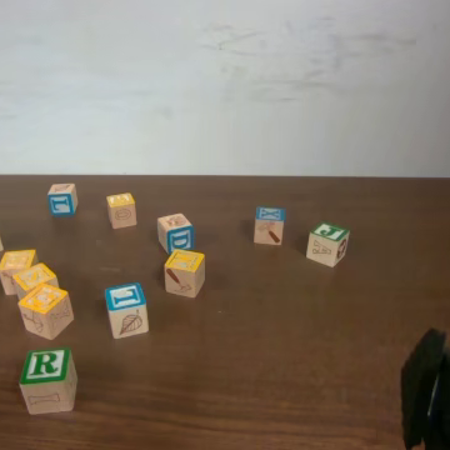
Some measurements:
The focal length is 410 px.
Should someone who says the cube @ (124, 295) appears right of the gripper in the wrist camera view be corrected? yes
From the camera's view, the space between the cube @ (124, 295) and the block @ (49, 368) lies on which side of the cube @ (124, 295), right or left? left
